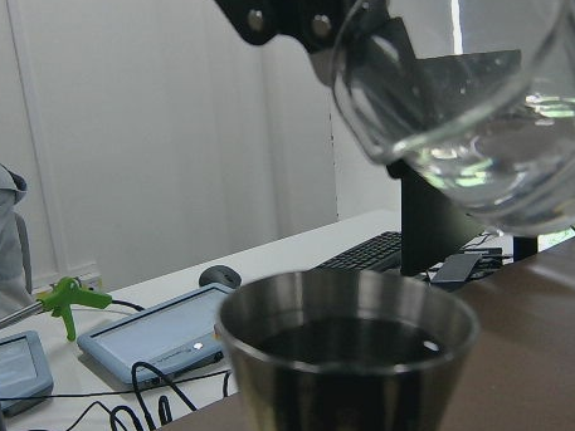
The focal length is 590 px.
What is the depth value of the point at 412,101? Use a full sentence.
The distance between the camera and the point at 412,101 comes out to 13.3 cm.

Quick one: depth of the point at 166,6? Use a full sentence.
The estimated depth of the point at 166,6 from the camera is 253.0 cm.

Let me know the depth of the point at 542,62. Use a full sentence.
The distance between the lens and the point at 542,62 is 11.4 cm.

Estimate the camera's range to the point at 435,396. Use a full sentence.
Measured from the camera, the point at 435,396 is 23.1 cm away.

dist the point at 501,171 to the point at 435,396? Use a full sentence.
As the crow flies, the point at 501,171 to the point at 435,396 is 12.6 cm.

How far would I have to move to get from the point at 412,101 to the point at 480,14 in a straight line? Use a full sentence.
The vector from the point at 412,101 to the point at 480,14 has a length of 2.4 cm.

